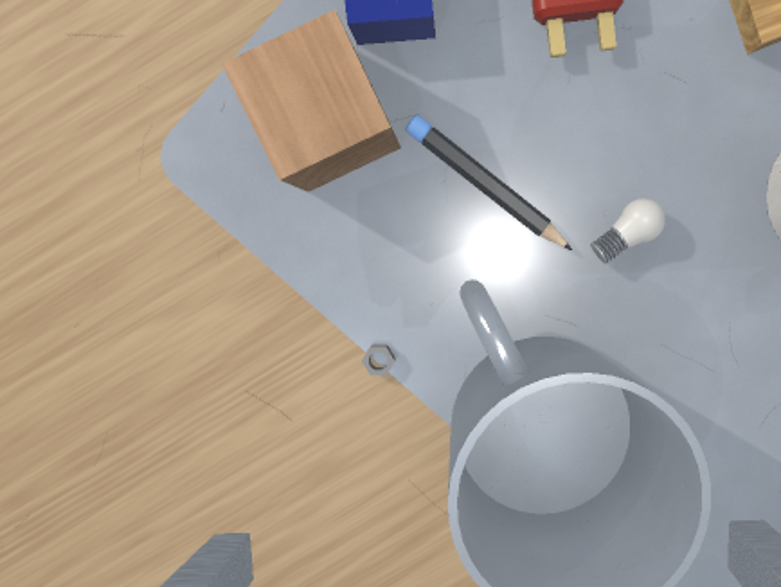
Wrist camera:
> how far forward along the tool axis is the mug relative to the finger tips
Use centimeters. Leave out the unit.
15.1
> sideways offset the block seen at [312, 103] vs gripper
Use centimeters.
left 6.5
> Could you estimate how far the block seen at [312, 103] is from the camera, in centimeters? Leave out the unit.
23.3
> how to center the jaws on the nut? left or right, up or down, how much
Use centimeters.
left 4.9; up 1.1
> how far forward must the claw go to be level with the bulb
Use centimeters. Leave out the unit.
14.2
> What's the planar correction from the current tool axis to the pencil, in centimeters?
left 0.1; up 9.6
